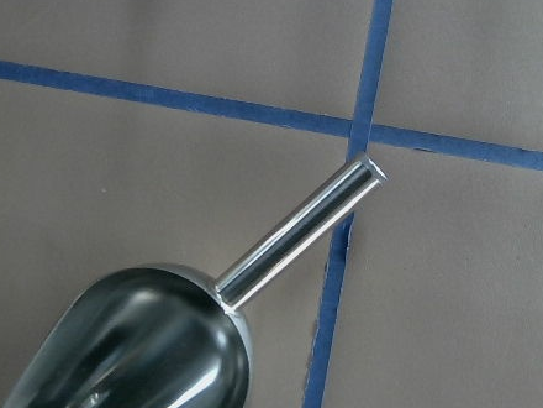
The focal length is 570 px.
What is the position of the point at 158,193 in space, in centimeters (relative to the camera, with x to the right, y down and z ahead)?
(-6.3, -0.6, 31.8)

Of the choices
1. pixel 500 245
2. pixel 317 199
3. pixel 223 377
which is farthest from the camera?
pixel 500 245

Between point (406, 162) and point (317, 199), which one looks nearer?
point (317, 199)

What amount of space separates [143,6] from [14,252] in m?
0.155

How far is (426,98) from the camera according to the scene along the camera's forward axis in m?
0.311

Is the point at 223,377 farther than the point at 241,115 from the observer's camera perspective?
No

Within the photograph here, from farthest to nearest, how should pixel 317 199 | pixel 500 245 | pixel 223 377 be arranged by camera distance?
pixel 500 245
pixel 223 377
pixel 317 199

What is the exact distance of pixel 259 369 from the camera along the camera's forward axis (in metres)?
0.316

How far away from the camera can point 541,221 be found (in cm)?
30.8

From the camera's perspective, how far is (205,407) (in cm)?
28.7

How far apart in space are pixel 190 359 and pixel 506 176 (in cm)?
19.4

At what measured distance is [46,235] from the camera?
32.1cm

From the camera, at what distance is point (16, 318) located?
0.322 meters

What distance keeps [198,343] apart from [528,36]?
24.1 cm

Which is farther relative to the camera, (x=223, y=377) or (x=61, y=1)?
(x=61, y=1)

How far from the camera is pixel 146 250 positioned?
0.320 m

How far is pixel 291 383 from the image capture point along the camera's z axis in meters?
0.314

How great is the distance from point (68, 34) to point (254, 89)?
109 millimetres

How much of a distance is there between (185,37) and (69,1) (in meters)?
0.069

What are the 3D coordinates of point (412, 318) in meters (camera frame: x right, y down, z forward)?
(0.077, 0.063, 0.311)

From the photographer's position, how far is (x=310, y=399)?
31.4cm

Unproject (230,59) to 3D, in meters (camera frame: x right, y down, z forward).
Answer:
(-0.023, -0.080, 0.316)

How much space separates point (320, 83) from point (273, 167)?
5.3 centimetres
